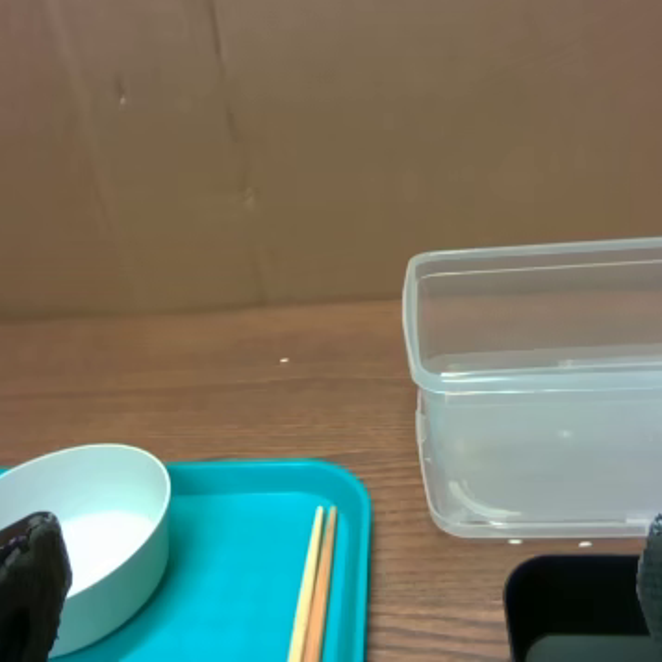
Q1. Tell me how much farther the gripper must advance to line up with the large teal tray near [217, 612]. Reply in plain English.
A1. Counting only the direction the gripper points, the large teal tray near [217, 612] is ahead of the jaw tips by 14.4 centimetres.

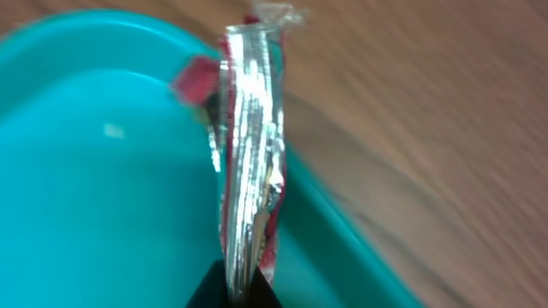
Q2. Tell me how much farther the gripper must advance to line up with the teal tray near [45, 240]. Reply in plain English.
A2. Counting only the direction the gripper points, the teal tray near [45, 240] is ahead of the jaw tips by 2.5 centimetres.

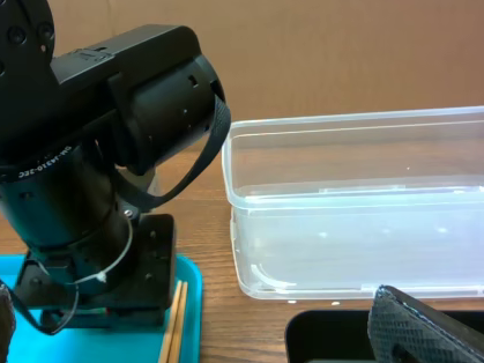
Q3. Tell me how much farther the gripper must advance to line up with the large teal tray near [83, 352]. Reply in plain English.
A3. Counting only the direction the gripper points, the large teal tray near [83, 352] is ahead of the jaw tips by 14.0 centimetres.

